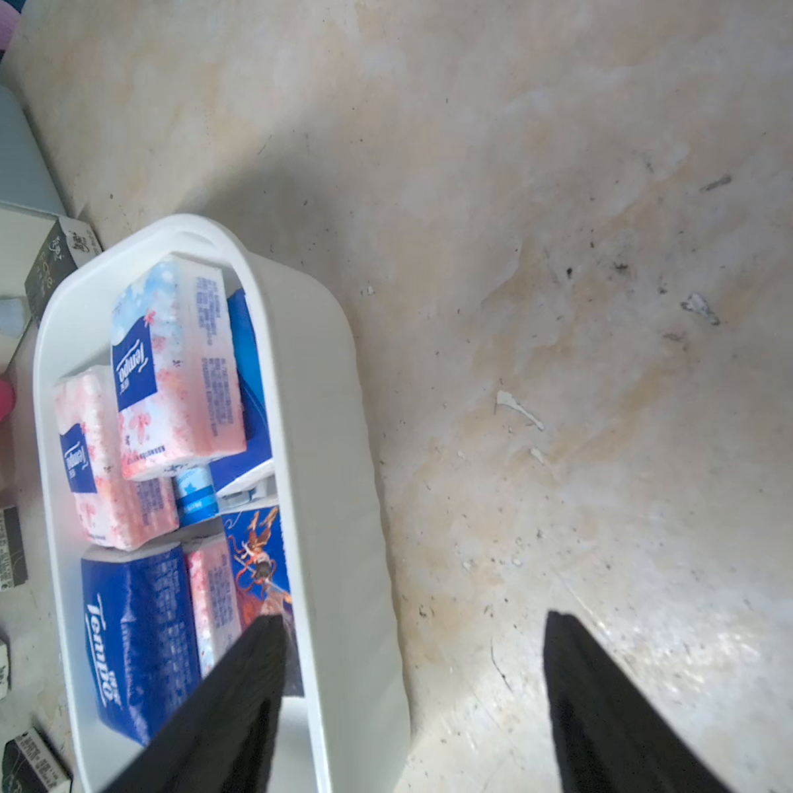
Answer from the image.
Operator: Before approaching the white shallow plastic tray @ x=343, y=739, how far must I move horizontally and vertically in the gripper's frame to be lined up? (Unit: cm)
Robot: To line the gripper up with the white shallow plastic tray @ x=343, y=739 in its own frame, it should move 1.7 centimeters to the left and 6.3 centimeters down.
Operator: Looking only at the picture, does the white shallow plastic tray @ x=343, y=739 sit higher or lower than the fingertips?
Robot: The white shallow plastic tray @ x=343, y=739 is lower in the picture.
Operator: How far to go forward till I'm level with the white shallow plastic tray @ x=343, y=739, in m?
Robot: In the pointing direction, the distance still to close between the jaws and the white shallow plastic tray @ x=343, y=739 is 0.014 meters.
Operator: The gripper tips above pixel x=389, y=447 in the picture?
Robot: No.
